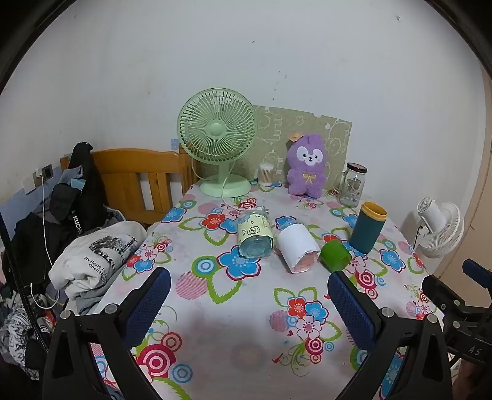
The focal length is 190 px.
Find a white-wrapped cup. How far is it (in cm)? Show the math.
Position in the image: (296, 243)
Edge pixels: (283, 256), (313, 238)
Span in pixels = √((313 − 283)² + (256 − 238)²) = 35 px
Real span ≈ 6.2 cm
Distance from the camera = focal length × real span / span in pixels = 190 × 6.2 / 35 = 33.7 cm
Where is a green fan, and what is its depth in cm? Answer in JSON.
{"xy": [216, 122], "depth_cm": 42.9}
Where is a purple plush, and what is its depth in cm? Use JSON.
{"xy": [306, 157], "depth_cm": 58.1}
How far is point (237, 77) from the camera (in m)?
0.535
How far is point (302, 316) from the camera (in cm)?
25.1
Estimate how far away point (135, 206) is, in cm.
80.5
